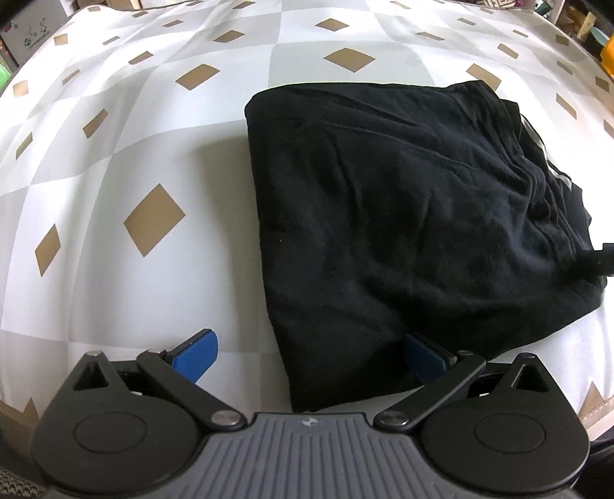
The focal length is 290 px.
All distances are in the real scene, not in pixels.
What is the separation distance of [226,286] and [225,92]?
0.188 m

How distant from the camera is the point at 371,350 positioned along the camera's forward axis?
13.7 centimetres

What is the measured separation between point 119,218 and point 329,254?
163 millimetres

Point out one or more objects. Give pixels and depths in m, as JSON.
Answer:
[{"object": "black garment", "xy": [403, 214], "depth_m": 0.151}, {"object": "checked bed cover", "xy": [127, 161], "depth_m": 0.207}]

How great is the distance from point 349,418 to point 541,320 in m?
0.149

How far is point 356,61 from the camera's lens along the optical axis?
237mm

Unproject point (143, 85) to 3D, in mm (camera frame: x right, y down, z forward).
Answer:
(-206, -225, 258)

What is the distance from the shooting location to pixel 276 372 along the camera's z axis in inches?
5.71

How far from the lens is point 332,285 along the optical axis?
0.491 feet

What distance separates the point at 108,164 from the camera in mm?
214

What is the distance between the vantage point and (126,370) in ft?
0.259

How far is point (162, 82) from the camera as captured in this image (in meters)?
0.248

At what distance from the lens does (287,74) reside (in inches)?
9.06

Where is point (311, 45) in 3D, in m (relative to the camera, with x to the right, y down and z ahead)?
(0.002, -0.250, 0.254)

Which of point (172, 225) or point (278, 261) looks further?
point (172, 225)

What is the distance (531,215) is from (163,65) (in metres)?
0.438

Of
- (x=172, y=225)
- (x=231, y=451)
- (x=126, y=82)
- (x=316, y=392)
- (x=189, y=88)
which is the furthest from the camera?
(x=126, y=82)

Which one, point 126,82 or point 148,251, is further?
point 126,82
